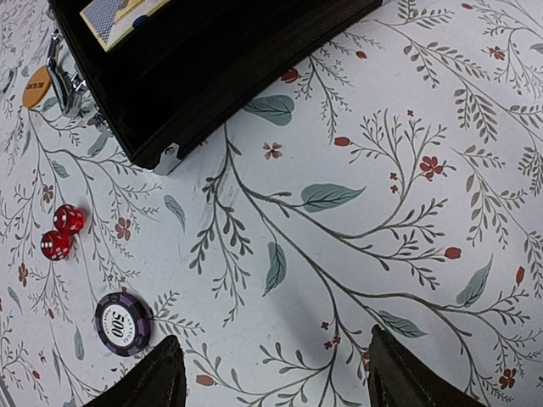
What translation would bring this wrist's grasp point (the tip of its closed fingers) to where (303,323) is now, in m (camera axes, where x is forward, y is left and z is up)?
(0.043, -0.014, -0.009)

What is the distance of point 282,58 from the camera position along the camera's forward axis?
0.147 meters

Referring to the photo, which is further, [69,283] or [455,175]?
[69,283]

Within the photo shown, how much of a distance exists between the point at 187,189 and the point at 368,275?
4.26 inches

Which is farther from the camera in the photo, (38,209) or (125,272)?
(38,209)

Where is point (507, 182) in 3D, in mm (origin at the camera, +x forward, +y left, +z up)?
(130, -137, 11)

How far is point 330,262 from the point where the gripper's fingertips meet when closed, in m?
0.059

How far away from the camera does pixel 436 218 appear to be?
0.443ft

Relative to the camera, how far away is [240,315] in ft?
0.467

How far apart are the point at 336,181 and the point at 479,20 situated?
0.177 meters

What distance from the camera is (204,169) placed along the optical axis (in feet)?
0.524

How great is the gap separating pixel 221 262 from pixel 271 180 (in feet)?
0.167

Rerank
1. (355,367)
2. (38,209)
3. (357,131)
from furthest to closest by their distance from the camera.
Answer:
1. (38,209)
2. (357,131)
3. (355,367)

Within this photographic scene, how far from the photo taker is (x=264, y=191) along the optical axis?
15.2cm

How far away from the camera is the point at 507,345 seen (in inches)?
4.48

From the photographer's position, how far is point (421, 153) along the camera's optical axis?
0.142 meters

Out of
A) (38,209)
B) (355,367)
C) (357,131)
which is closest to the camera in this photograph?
(355,367)

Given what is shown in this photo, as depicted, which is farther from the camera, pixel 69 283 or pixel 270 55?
pixel 69 283

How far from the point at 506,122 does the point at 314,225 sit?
13.9cm

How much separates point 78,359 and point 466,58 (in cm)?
33.8

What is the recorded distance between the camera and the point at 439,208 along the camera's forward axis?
0.444ft

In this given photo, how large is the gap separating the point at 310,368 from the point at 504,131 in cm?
17.8

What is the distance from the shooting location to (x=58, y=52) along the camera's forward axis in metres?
0.200

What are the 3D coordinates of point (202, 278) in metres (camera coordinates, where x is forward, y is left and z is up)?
(0.149, 0.038, -0.041)

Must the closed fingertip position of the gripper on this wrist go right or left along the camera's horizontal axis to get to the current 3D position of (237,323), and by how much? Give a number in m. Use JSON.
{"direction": "left", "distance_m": 0.020}

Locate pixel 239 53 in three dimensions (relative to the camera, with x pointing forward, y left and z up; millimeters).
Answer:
(161, 20, 91)

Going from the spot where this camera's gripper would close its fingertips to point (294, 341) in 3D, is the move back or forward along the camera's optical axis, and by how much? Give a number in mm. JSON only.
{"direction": "forward", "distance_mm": 42}
